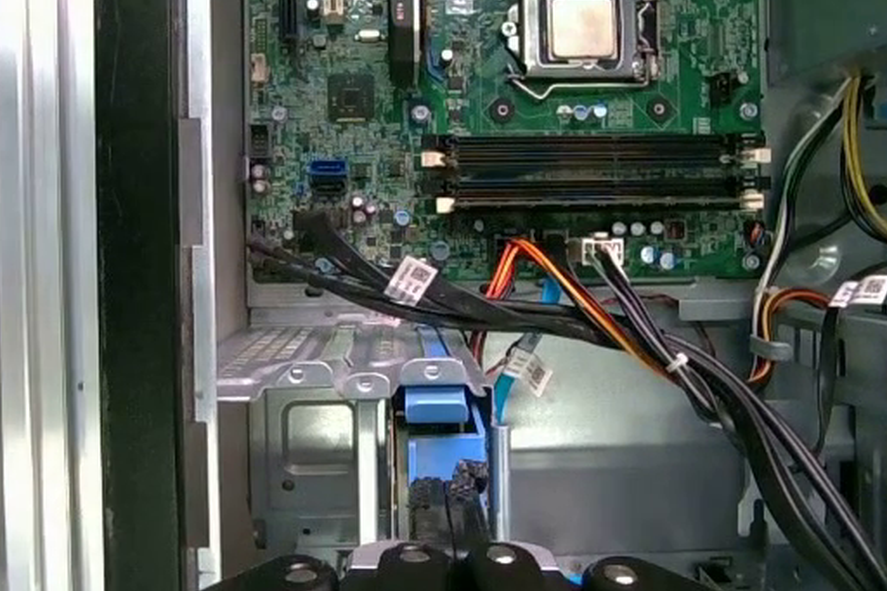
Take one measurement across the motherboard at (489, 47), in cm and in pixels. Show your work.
Real size ≈ 24.4 cm
Edge pixels: (248, 47), (759, 47)
Size in pixels = 759 − 248 = 511 px
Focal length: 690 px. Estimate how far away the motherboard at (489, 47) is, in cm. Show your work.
Distance = focal length × real size / size in pixels = 690 × 24.4 / 511 = 32.9 cm
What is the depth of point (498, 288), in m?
0.283
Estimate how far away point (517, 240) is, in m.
0.295
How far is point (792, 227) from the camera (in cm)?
32.4
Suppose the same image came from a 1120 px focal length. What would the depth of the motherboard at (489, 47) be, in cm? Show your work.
Distance = focal length × real size / size in pixels = 1120 × 24.4 / 511 = 53.5 cm
